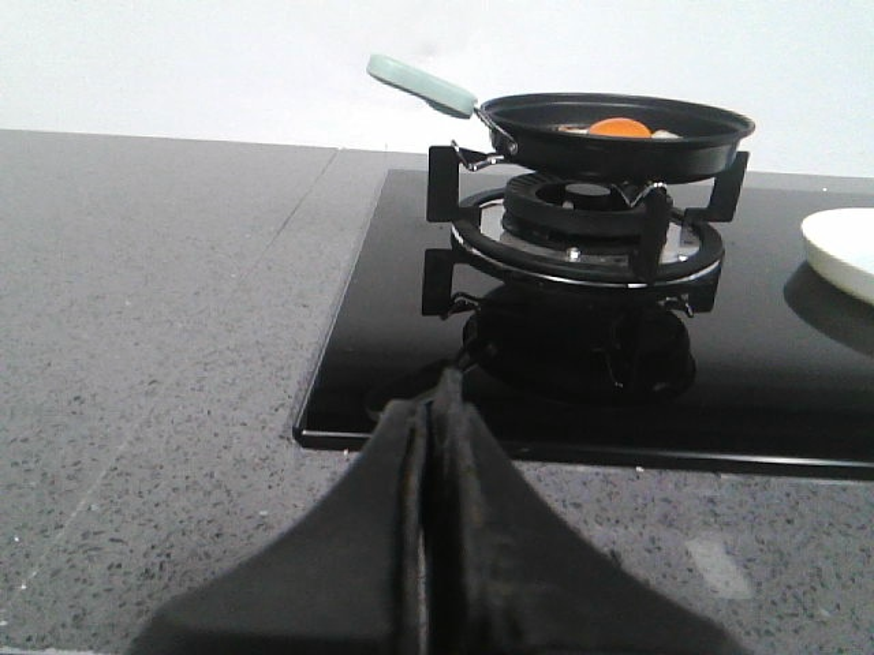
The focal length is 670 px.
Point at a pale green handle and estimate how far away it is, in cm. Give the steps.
Location: (419, 81)
Edges: (369, 62), (474, 111)
Span in the image = sqrt((474 - 369)^2 + (111 - 62)^2) = 116 px
True span ≈ 6.3 cm
Distance = focal length * true span / span in the image = 670 * 6.3 / 116 = 36.4 cm
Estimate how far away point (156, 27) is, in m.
0.662
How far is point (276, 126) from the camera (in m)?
0.704
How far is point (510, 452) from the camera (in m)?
0.248
